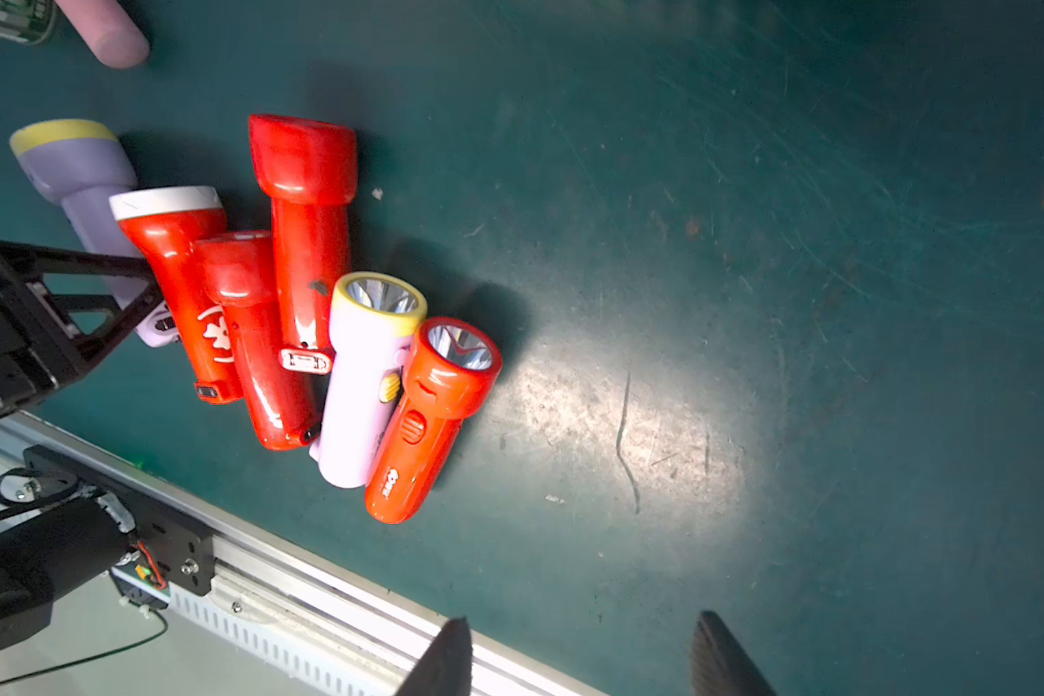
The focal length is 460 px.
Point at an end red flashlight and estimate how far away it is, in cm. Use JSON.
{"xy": [452, 366], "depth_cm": 22.2}
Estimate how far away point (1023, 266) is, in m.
0.184
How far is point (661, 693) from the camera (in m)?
0.304
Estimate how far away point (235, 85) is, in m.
0.253
